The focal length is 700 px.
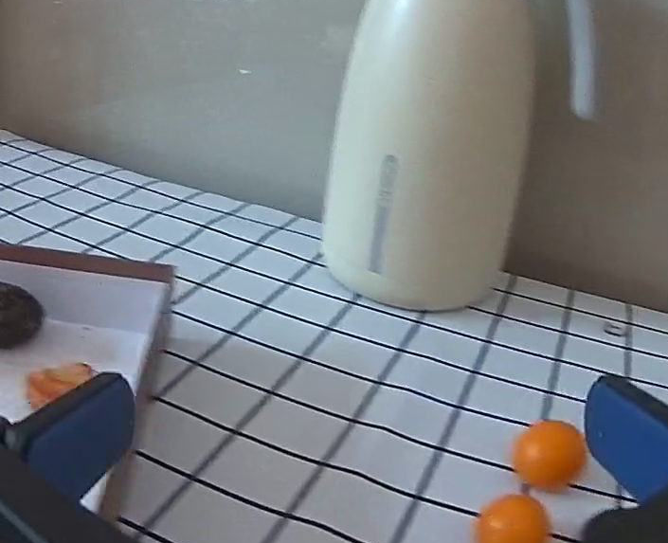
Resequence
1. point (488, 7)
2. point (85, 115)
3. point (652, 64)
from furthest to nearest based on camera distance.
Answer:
1. point (85, 115)
2. point (652, 64)
3. point (488, 7)

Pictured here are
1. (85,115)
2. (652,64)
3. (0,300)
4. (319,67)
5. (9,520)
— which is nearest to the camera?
(9,520)

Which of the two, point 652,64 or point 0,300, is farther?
point 652,64

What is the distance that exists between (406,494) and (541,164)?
0.318 metres

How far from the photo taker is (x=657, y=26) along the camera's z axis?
0.469m

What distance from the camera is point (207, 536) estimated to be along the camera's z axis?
280 mm

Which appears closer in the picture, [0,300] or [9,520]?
[9,520]

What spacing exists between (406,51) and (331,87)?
17.4cm

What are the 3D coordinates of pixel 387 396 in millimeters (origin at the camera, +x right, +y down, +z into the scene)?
(29, 70, 390)

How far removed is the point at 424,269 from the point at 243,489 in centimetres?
21.0

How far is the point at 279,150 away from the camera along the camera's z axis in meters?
0.626

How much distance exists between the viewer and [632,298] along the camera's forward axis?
21.42 inches

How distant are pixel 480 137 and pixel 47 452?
0.379m

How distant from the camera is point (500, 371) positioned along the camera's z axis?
0.424 m

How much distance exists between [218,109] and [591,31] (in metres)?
0.358

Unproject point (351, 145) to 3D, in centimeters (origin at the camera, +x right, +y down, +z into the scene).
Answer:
(1.1, -8.3, 46.4)

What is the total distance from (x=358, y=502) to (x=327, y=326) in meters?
0.159

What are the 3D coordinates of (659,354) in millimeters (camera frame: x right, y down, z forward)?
(228, 62, 459)

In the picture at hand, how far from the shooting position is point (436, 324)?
47.0cm

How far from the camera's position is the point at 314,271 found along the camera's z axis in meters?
0.520

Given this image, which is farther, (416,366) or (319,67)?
(319,67)

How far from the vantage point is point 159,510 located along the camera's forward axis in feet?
0.950

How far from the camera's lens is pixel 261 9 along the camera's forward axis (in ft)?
1.932
